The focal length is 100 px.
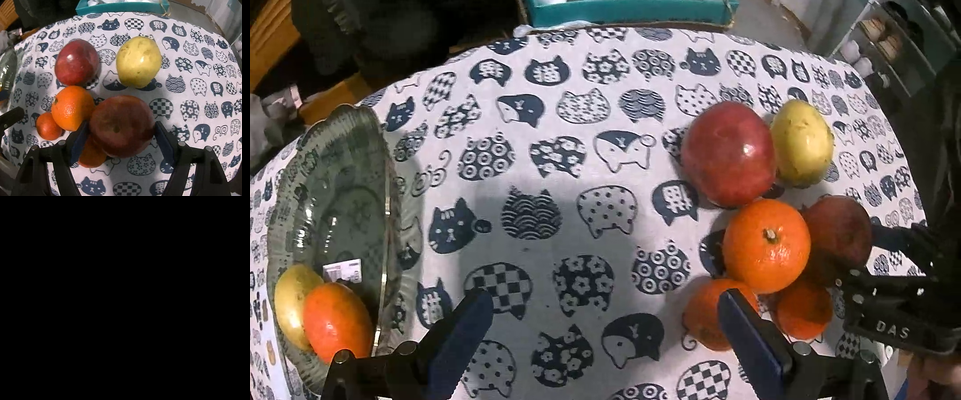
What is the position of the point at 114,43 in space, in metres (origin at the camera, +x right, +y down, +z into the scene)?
(-0.013, -0.105, 0.182)

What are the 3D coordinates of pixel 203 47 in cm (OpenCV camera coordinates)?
(19.4, -11.9, 16.6)

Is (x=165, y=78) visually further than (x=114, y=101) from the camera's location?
Yes

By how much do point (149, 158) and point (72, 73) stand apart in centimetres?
16.0

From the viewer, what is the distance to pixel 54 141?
143mm

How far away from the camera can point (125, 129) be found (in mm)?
88

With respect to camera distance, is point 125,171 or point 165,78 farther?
point 165,78

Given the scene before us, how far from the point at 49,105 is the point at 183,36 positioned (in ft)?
1.027

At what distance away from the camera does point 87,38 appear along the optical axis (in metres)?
0.188

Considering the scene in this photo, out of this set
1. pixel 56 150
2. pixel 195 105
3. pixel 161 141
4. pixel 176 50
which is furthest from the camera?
pixel 176 50

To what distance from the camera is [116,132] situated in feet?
0.288

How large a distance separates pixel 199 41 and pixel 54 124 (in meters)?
0.331

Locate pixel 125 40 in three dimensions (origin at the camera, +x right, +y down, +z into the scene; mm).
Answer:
(8, -113, 181)

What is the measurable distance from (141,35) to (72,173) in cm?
28.1

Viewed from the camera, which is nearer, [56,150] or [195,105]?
[56,150]

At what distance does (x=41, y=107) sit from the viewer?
0.518 feet

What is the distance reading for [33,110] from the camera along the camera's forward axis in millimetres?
155

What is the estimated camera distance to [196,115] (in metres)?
0.144

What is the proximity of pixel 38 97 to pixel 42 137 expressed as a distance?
8.8cm

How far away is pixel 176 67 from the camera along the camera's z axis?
0.552 feet

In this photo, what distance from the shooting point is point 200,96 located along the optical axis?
0.496 feet

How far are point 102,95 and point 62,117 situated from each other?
7.5cm

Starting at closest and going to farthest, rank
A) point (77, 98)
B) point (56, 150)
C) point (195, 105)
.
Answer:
point (56, 150), point (77, 98), point (195, 105)
